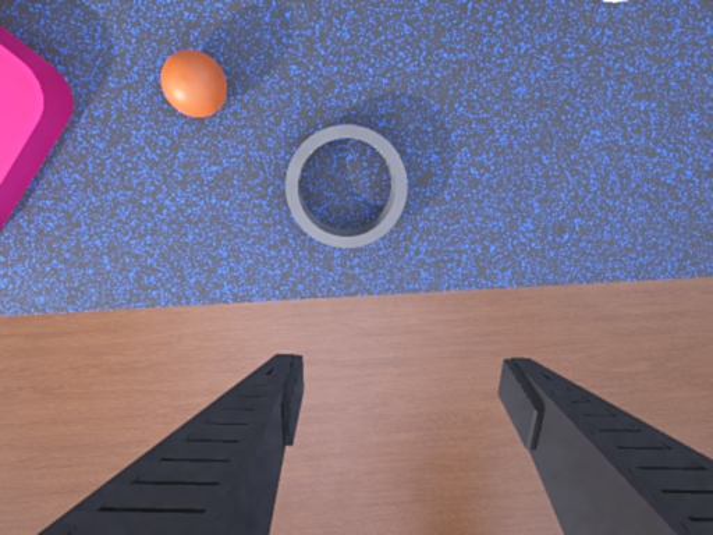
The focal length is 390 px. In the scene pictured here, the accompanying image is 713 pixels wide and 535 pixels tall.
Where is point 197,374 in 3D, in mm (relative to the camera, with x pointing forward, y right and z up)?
(1120, -457, -305)

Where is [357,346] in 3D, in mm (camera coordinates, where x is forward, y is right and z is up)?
(1116, 2, -224)

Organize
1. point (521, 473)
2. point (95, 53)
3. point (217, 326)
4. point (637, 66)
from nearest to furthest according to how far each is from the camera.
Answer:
point (95, 53) → point (637, 66) → point (217, 326) → point (521, 473)

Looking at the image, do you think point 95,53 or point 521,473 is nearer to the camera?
point 95,53

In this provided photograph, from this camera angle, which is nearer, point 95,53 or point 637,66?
point 95,53

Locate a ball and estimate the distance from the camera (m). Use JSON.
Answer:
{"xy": [194, 82], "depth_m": 0.257}

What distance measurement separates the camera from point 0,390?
1.107 m

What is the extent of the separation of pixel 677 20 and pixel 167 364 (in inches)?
47.70

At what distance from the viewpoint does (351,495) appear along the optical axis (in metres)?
1.310

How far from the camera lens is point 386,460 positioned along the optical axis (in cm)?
126.6

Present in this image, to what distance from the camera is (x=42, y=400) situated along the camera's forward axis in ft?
3.689

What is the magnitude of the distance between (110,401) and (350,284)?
1.119 m

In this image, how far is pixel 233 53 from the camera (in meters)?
0.289

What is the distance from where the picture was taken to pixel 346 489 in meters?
1.300

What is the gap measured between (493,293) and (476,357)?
0.206 m

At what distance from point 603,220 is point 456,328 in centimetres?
79.6

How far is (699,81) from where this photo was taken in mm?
312

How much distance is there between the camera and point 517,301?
43.06 inches
